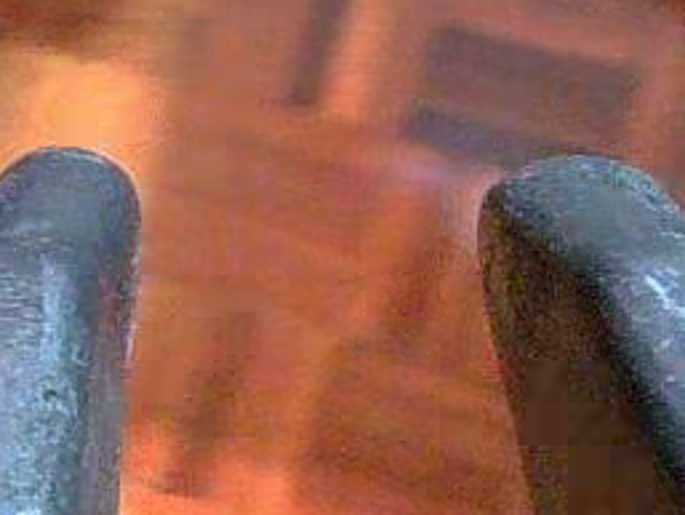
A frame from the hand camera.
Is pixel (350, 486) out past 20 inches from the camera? yes
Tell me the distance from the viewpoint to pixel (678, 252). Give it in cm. 7.9 centimeters
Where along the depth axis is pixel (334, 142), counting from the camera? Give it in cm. 65.5 centimeters
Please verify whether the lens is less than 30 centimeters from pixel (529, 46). no
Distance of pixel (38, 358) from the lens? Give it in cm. 6.3 centimeters
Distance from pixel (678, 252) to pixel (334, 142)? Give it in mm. 581 millimeters
